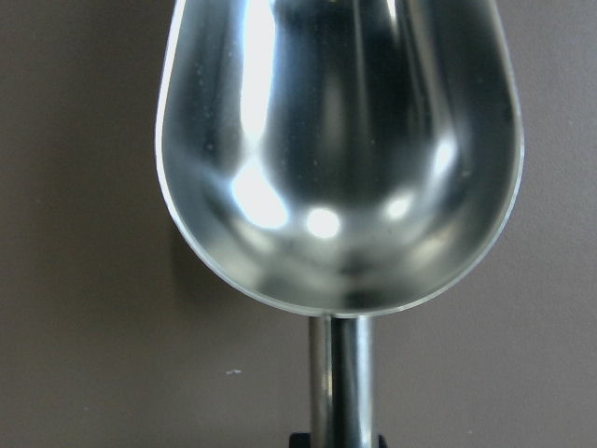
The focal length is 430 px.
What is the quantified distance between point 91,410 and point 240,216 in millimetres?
103

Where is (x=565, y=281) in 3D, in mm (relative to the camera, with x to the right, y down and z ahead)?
(104, 23, 168)

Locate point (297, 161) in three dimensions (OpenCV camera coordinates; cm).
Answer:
(-0.1, -1.9, 13.4)

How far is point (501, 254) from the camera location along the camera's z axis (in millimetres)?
166

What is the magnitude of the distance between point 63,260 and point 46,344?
3.3 cm

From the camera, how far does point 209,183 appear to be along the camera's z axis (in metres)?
0.129

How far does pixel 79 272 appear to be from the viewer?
162mm

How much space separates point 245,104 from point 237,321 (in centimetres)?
8.1

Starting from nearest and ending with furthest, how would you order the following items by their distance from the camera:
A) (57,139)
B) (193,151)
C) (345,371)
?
(345,371) < (193,151) < (57,139)

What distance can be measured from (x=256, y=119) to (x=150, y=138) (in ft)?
0.161

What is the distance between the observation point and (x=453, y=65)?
0.136 m

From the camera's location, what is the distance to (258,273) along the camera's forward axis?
0.123 metres

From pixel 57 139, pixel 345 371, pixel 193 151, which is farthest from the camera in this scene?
pixel 57 139

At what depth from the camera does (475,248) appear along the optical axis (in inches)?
4.95

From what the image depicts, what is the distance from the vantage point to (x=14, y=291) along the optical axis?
0.530ft

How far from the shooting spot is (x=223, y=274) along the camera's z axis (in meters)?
0.115

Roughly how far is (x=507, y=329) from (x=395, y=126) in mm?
94

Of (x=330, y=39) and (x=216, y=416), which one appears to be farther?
(x=216, y=416)

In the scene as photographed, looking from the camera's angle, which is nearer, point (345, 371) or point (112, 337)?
point (345, 371)

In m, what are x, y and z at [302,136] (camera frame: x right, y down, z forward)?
(0.001, -0.027, 0.135)

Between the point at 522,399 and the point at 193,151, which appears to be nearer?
the point at 193,151

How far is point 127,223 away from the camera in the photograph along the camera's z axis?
0.161 meters

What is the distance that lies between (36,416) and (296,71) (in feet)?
0.529
